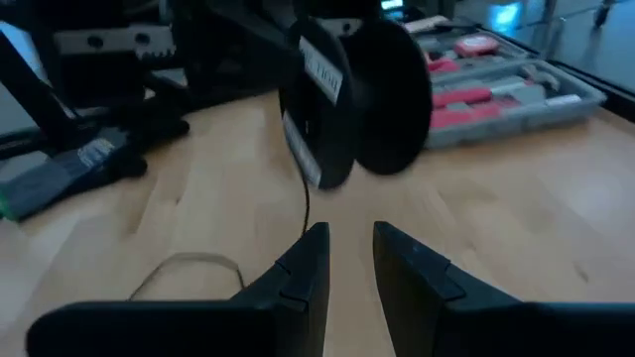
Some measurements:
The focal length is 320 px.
Q: how far are the fingertips from the round spool located at (320, 113), in metres?
About 0.045 m straight-line.
Tell me how the hand must move, in its own frame, to be at the white label located at (327, 77). (Unit: metres)
Travel 0.008 m left, 0.049 m up and 0.021 m forward.
